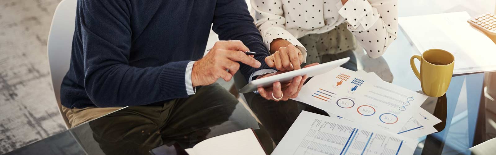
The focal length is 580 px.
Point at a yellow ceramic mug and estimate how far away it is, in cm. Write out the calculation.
Position in the image: (434, 71)
Opposite edges: (433, 49), (435, 97)
Apparent size = sqrt((435 - 433)^2 + (97 - 49)^2) = 48 px
True size: about 9.9 cm
Distance = focal length * true size / apparent size = 580 * 9.9 / 48 = 119.6 cm
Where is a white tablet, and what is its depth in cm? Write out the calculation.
Position in the image: (292, 74)
Opposite edges: (240, 89), (349, 58)
Apparent size = sqrt((349 - 240)^2 + (89 - 58)^2) = 113 px
True size: about 23.0 cm
Distance = focal length * true size / apparent size = 580 * 23.0 / 113 = 118.1 cm
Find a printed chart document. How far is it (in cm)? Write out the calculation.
Position in the image: (361, 99)
Opposite edges: (303, 87), (416, 110)
Apparent size = sqrt((416 - 303)^2 + (110 - 87)^2) = 115 px
True size: about 24.3 cm
Distance = focal length * true size / apparent size = 580 * 24.3 / 115 = 122.6 cm
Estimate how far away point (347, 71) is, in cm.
132.6
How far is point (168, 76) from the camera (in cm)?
118.5
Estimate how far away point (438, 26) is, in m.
1.460
